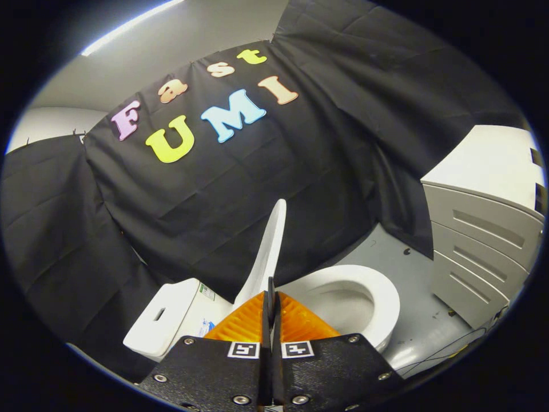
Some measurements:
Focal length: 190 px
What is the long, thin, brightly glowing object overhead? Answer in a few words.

a ceiling light

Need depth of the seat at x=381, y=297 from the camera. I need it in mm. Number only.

271

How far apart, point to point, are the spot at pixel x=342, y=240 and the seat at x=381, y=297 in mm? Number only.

962

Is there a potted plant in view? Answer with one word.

No

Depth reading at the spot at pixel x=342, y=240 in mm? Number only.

1195

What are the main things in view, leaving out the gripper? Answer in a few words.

toilet, drawer unit, black curtain, colourful letters, ceiling light

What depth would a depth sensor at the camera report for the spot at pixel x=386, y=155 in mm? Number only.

860

